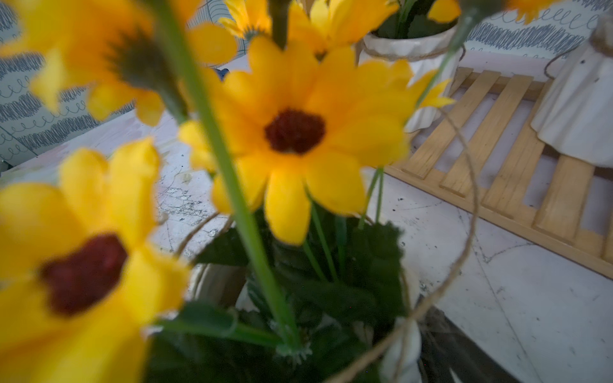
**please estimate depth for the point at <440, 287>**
14.3 centimetres, roughly.

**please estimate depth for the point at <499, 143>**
20.3 centimetres, roughly.

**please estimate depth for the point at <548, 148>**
19.2 centimetres, roughly.

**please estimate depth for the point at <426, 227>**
17.5 centimetres, roughly.

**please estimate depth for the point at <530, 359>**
11.8 centimetres, roughly.

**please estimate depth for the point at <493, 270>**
14.8 centimetres, roughly.

